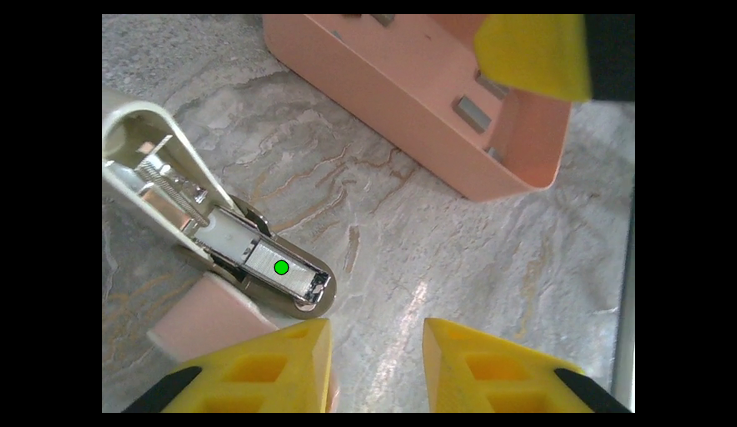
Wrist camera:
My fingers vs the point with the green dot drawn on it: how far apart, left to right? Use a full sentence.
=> Seen from the wrist camera, the point with the green dot drawn on it is offset from the fingertips by 3.8 cm to the left.
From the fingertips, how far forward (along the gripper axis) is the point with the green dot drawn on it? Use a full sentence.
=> The remaining forward travel before the fingers are even with the point with the green dot drawn on it is 3.9 cm.
